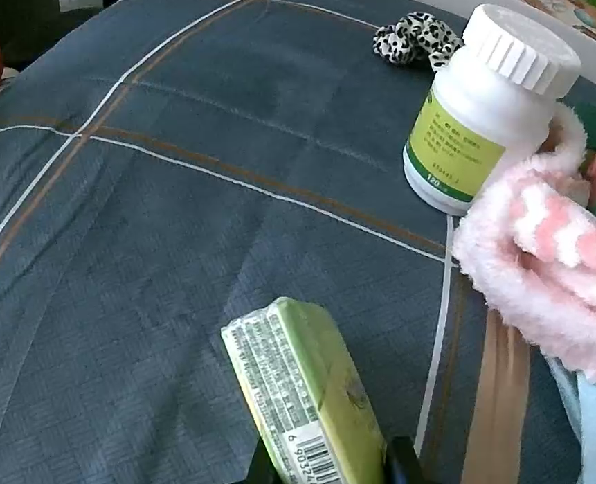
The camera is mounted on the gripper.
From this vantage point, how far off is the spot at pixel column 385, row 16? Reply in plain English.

In camera coordinates, the spot at pixel column 385, row 16 has a depth of 354 mm.

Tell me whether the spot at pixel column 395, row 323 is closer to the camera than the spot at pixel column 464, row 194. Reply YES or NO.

YES

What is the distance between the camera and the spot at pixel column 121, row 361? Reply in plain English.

In camera coordinates, the spot at pixel column 121, row 361 has a depth of 144 mm.

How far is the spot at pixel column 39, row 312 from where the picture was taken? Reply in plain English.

The camera sees the spot at pixel column 39, row 312 at a depth of 150 mm.

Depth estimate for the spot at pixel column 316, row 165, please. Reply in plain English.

The spot at pixel column 316, row 165 appears at a camera distance of 217 mm.

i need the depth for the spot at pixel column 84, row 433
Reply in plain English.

The estimated depth of the spot at pixel column 84, row 433 from the camera is 125 mm.

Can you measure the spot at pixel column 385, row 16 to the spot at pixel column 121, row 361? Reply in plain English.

The spot at pixel column 385, row 16 and the spot at pixel column 121, row 361 sit about 360 mm from each other.

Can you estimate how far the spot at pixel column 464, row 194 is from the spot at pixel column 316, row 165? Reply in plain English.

Measured in 3D, the distance from the spot at pixel column 316, row 165 to the spot at pixel column 464, row 194 is 75 mm.

